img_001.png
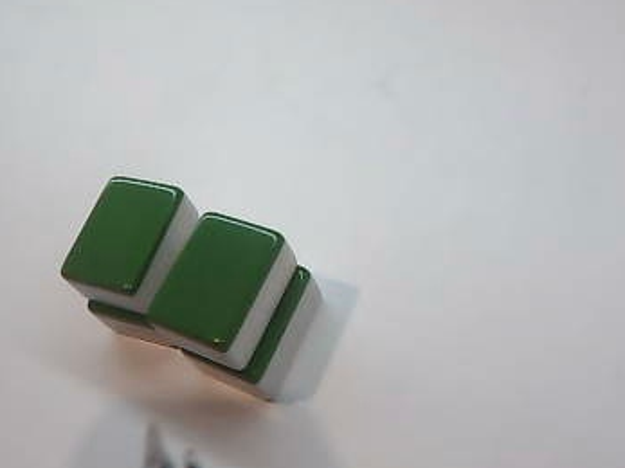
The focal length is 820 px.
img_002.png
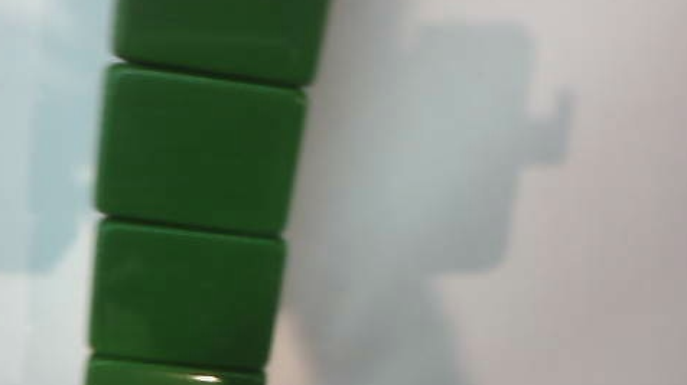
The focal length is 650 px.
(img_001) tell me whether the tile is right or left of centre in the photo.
left
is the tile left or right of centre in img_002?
left
